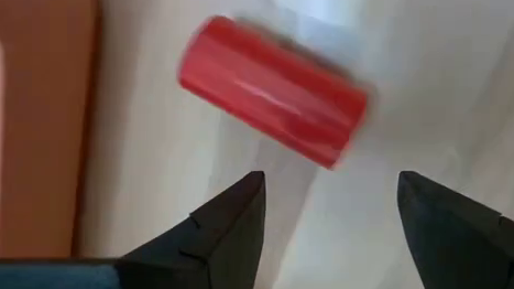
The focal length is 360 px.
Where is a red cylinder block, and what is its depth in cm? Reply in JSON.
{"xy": [272, 106], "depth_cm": 11.2}
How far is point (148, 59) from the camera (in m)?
0.146
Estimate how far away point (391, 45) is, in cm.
12.6
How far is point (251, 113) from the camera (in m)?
0.115
